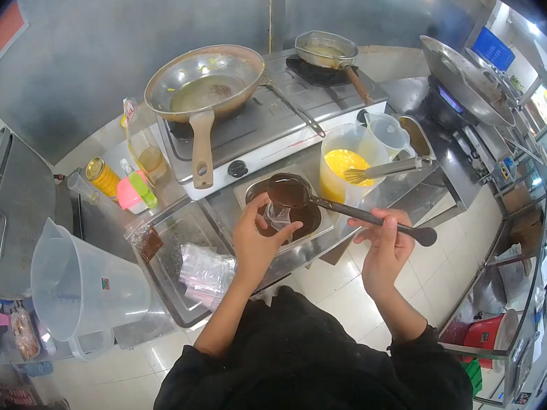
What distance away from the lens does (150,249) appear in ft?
1.590

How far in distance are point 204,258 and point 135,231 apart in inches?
8.33

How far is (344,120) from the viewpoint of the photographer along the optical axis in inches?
23.12

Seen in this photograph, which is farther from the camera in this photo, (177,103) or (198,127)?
(177,103)

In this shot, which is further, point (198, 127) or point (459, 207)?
point (459, 207)

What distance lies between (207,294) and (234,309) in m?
0.173

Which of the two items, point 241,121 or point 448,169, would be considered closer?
point 241,121

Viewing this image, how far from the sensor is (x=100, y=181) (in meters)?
0.434

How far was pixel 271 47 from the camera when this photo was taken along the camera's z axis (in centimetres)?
78.2

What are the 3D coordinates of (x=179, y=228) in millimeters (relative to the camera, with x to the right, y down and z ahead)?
(-251, 62, 538)

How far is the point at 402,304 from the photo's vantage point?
0.810ft

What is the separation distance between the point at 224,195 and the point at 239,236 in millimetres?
312

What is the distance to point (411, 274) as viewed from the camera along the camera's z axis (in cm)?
131.3

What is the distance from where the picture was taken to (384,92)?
0.604m

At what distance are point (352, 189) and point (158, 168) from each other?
52.2 centimetres

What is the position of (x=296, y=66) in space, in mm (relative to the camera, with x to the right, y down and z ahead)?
(79, -467, 615)

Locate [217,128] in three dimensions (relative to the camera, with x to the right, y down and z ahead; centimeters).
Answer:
(-12.7, -17.4, 45.8)

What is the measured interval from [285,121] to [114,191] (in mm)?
526

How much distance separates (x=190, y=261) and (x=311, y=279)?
85.5cm

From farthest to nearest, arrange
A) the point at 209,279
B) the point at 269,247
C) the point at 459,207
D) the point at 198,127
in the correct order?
the point at 459,207
the point at 209,279
the point at 198,127
the point at 269,247

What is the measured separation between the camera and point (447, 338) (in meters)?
1.023

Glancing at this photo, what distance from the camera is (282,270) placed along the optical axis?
0.510m

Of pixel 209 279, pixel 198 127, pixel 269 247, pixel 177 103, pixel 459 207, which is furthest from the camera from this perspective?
pixel 459 207
